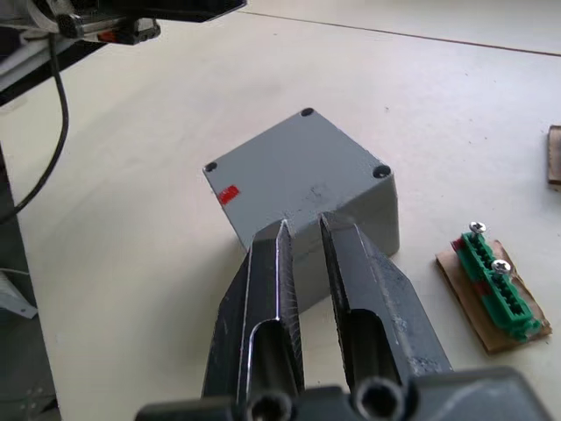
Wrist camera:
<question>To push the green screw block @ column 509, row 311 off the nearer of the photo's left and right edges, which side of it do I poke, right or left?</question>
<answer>Left</answer>
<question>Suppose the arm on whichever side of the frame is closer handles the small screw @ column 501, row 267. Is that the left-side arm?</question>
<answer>No</answer>
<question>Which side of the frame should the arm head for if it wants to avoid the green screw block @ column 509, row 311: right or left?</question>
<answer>Left</answer>
